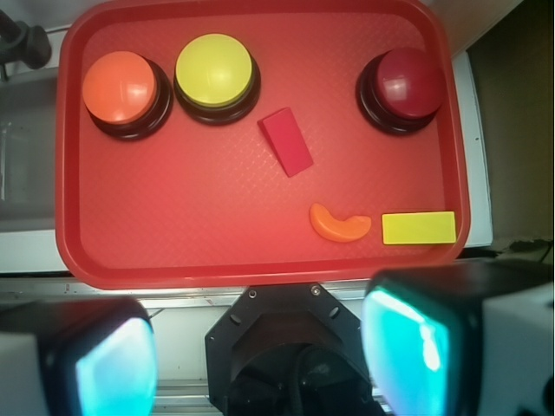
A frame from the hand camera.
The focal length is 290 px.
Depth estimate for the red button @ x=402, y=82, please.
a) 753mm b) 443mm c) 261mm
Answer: c) 261mm
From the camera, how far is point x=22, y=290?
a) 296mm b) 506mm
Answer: a) 296mm
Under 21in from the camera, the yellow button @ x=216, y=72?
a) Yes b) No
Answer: a) Yes
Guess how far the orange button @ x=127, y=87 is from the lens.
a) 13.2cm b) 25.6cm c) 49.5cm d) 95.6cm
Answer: b) 25.6cm
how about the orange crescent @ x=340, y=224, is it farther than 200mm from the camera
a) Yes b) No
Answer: a) Yes
